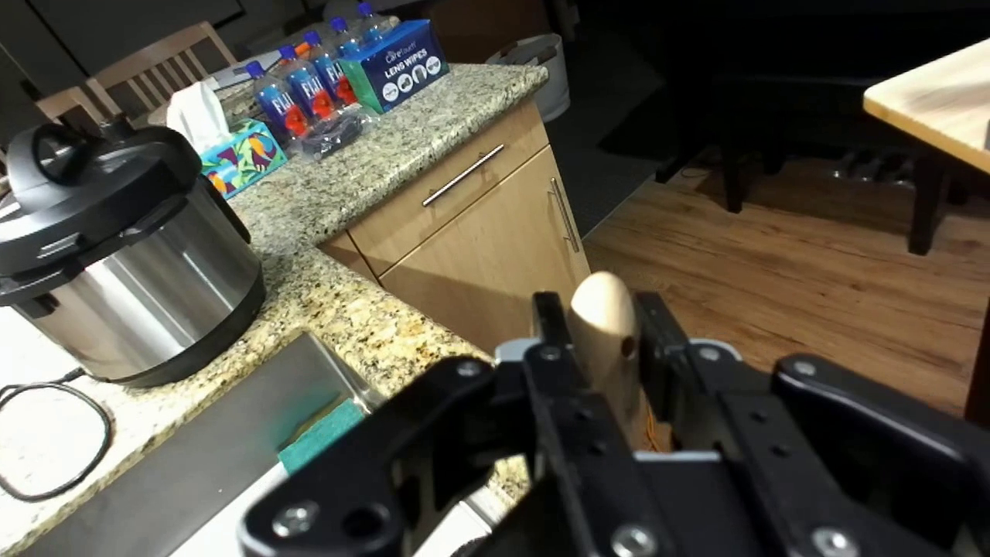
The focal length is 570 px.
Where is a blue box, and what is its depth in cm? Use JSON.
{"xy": [401, 65], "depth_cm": 115.8}
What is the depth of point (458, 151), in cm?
101.9
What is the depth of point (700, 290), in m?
1.643
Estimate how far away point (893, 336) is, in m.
1.337
